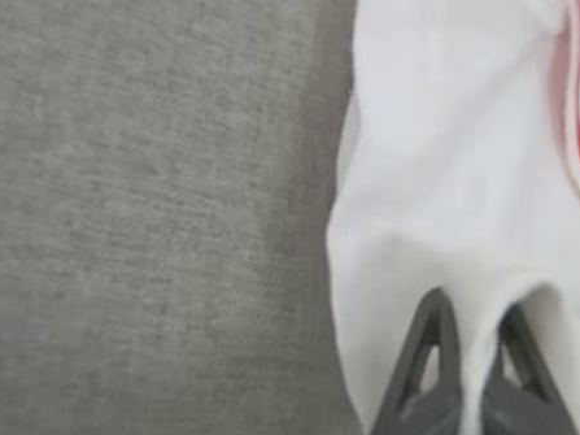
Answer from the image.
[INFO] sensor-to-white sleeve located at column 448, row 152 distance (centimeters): 12
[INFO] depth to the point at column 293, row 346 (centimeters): 12
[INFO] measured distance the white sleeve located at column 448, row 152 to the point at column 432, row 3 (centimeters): 4
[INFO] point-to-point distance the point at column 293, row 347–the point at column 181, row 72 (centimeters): 5
